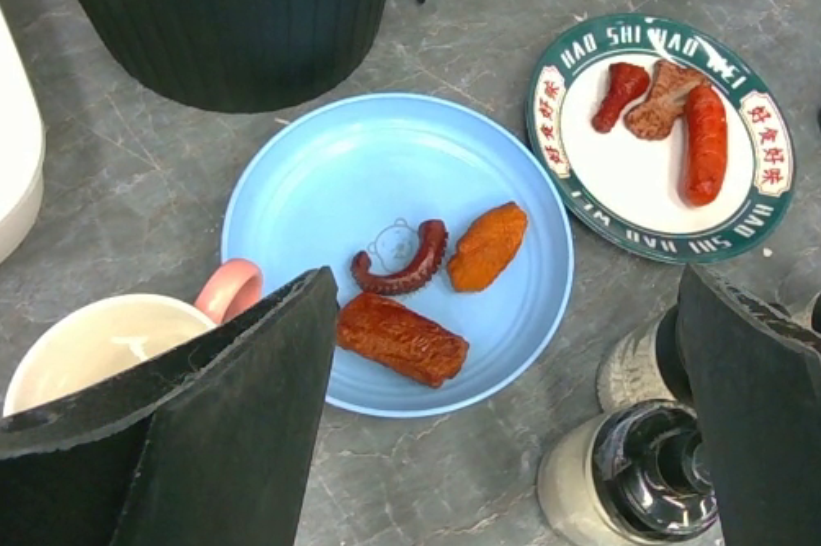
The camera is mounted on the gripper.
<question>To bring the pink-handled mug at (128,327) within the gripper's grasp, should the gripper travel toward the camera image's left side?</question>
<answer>Yes.</answer>
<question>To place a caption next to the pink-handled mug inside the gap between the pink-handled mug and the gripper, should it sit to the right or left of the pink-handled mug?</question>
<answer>Right.</answer>
